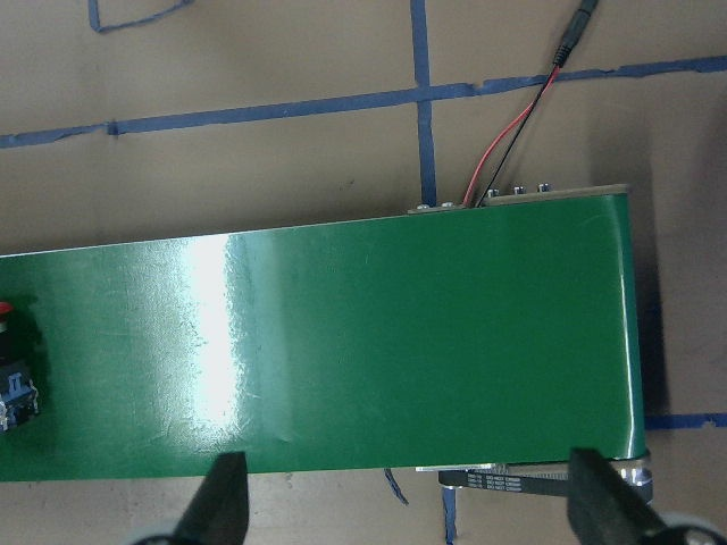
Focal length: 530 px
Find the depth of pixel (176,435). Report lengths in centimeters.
Pixel (176,435) sits about 33.5 centimeters away.
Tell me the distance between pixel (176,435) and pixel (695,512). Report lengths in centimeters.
It's about 35.6 centimeters.
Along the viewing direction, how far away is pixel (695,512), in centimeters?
36.4 centimeters from the camera.
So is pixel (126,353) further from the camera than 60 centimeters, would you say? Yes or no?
no
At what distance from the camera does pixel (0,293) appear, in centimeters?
I'd estimate 34.7 centimeters.
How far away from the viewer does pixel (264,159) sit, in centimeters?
Estimated at 39.0 centimeters.
